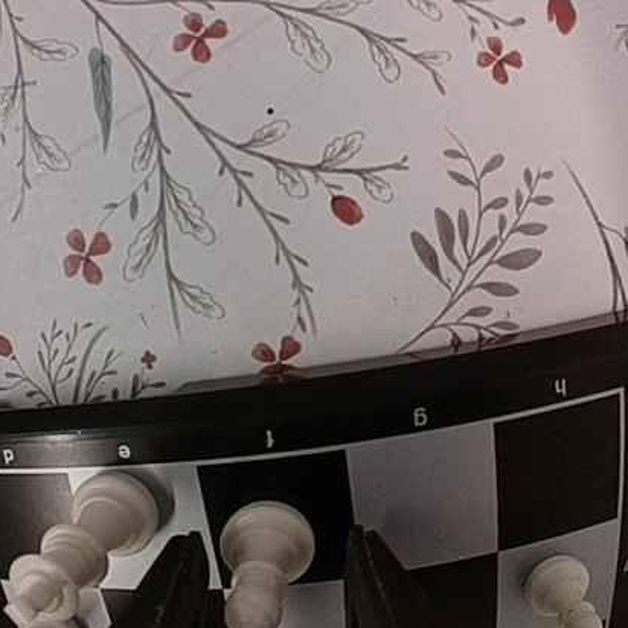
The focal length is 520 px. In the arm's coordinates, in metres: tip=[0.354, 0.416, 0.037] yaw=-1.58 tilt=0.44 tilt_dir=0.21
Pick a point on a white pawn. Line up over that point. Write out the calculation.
White pawn: pixel (561, 590)
Where the gripper would land: (273, 554)
Error right in the image ≈ 0.063 m
Error up in the image ≈ -0.015 m
Image right, in the arm's axes = (cos(yaw), sin(yaw)) = (cos(-1.58), sin(-1.58)) = (-0.009, -1.000)
Image up, in the arm's axes = (-sin(yaw), cos(yaw)) = (1.000, -0.009)
Move = error right * image right + error up * image up = 0.063 * (-0.009, -1.000) + (-0.015) * (1.000, -0.009) = (-0.016, -0.063) m
New position = tip + move = (0.354, 0.416) + (-0.016, -0.063) = (0.338, 0.353) m
Distance to move = sqrt((-0.016)^2 + (-0.063)^2) = 0.065 m
Lined up before moving (within 0.02 m)? 0.065 >= 0.02, so no
